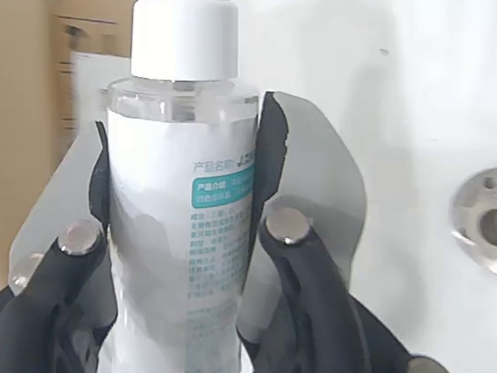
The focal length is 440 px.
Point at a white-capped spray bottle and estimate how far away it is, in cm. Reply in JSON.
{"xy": [182, 120], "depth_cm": 9.3}
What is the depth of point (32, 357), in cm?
6.4
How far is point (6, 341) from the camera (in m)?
0.066
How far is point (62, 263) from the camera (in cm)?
7.9
